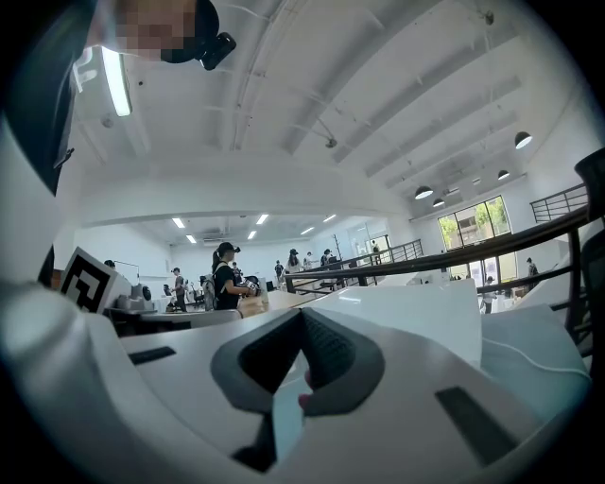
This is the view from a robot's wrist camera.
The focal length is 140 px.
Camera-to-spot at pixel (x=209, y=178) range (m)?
2.07 m
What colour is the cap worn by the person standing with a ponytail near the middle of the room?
Black
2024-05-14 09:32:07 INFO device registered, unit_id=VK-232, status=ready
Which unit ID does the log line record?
VK-232
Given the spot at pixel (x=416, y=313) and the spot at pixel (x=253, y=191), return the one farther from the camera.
the spot at pixel (x=253, y=191)
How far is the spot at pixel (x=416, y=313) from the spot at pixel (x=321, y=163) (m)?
3.88 m
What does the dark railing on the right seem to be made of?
It seems to be made of metal.
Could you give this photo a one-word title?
Workspace
